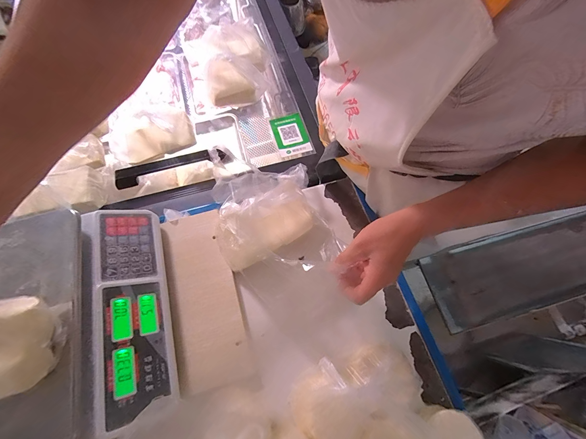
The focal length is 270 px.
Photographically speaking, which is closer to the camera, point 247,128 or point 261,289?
point 261,289

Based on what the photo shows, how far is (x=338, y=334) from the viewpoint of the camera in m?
0.462

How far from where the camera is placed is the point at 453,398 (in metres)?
0.418

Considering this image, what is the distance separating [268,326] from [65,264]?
31.2 cm

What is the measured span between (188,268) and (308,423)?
306mm

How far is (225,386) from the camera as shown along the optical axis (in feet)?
1.355

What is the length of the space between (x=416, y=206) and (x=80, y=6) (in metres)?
0.395

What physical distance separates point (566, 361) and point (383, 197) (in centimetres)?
100.3

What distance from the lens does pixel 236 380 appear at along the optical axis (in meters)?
0.419

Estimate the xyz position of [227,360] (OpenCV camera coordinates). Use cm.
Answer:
(-10.3, 22.4, 43.0)

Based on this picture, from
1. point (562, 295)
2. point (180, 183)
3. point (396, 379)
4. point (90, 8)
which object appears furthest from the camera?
point (562, 295)

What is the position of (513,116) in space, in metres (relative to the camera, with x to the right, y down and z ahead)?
(0.179, -0.084, 0.221)

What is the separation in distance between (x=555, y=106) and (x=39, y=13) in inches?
15.41

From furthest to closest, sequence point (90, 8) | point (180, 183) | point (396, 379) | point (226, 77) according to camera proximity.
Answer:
point (180, 183) → point (226, 77) → point (396, 379) → point (90, 8)

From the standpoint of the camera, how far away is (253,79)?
679mm

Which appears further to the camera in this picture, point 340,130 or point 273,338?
point 273,338

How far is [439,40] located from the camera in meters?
0.204

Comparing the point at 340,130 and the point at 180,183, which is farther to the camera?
the point at 180,183

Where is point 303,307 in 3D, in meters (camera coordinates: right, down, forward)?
(0.019, 0.156, 0.478)

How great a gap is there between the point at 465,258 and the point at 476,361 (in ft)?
1.710

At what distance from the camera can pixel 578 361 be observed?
87.1 centimetres

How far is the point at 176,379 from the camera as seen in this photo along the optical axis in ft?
1.301

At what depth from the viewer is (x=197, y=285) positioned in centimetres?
47.3
